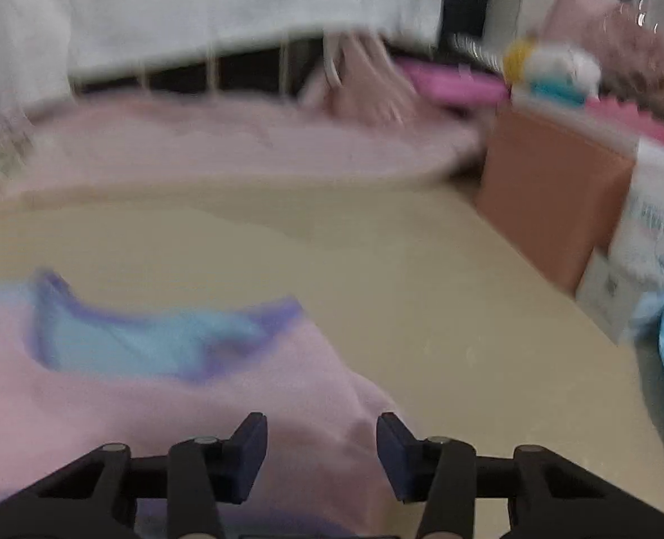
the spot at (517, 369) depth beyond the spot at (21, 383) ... 50 mm
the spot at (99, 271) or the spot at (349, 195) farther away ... the spot at (349, 195)
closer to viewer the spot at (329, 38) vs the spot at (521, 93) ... the spot at (521, 93)
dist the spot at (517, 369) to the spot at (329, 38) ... 617 mm
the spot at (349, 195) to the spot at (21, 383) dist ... 344 mm
